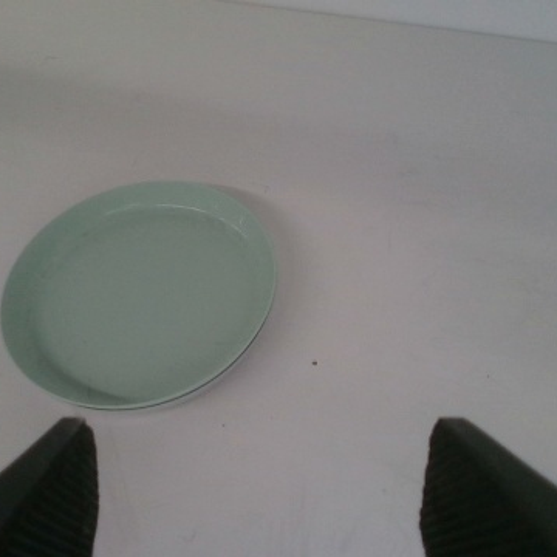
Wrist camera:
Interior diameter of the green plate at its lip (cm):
17.7
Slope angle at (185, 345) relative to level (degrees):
2
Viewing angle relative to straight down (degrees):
36
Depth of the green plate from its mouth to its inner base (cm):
1.6
